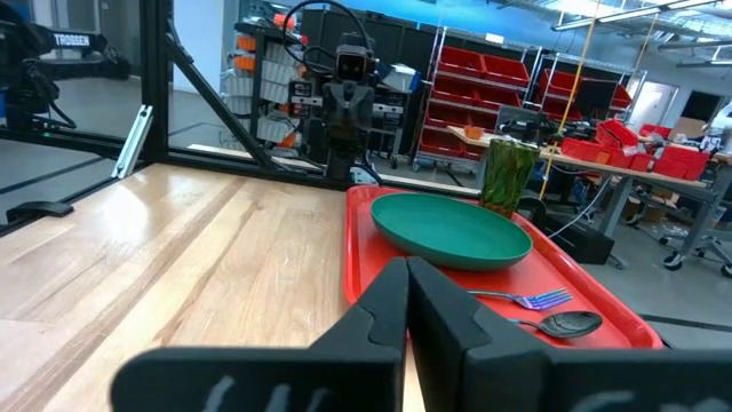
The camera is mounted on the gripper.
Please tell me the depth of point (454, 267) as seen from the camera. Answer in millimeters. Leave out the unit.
475
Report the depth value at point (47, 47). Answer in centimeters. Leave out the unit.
65.9
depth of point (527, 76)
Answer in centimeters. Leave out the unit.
404.8
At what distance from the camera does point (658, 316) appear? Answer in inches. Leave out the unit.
85.5
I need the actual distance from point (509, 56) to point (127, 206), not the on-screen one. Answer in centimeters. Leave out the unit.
434.9
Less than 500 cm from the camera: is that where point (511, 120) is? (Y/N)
Y.
